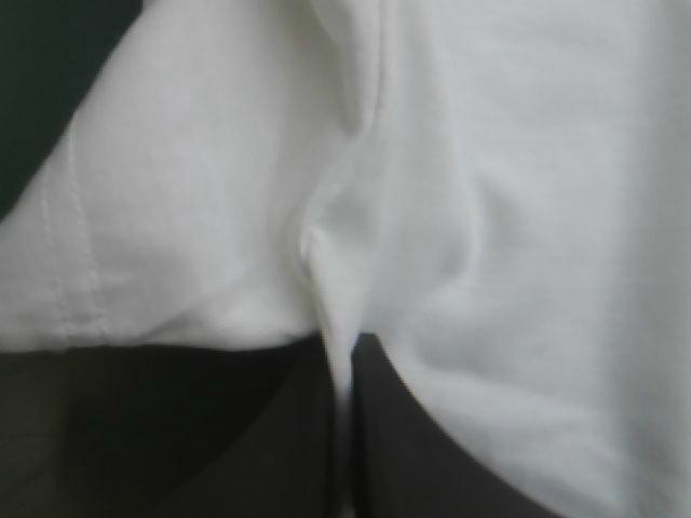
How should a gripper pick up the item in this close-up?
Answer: Pinch a fold gently and lift slowly.
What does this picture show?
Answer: It is a blurry close-up of white fabric with soft folds and a visible line of stitching, against a dark background.
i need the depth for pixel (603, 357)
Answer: 0.128 m
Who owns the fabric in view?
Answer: Can't tell from the photo.
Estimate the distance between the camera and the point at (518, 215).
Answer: 0.125 m
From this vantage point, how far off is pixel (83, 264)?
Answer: 0.107 m
